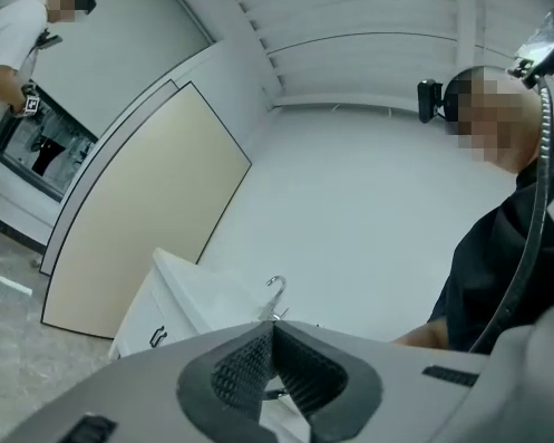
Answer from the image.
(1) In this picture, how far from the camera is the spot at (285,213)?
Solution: ~1.233 metres
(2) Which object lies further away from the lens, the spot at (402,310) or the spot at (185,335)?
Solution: the spot at (402,310)
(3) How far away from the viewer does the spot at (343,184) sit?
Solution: ~1.165 metres
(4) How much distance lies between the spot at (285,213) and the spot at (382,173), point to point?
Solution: ~0.765 metres
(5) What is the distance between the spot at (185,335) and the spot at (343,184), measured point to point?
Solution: ~1.264 metres
